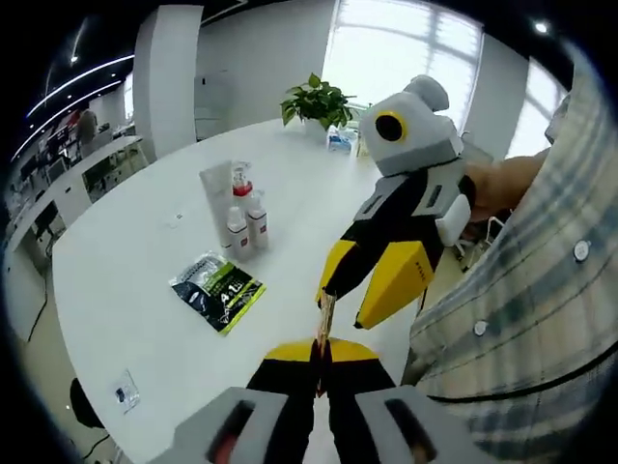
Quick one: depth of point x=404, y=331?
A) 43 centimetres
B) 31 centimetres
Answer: B) 31 centimetres
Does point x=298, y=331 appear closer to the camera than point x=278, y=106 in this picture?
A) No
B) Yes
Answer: B) Yes
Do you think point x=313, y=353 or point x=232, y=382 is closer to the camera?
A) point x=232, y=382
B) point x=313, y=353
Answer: B) point x=313, y=353
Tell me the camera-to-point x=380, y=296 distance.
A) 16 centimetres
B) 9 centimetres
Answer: B) 9 centimetres
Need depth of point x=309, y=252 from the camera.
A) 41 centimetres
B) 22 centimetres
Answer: A) 41 centimetres
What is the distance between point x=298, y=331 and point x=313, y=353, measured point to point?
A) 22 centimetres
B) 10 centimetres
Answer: A) 22 centimetres
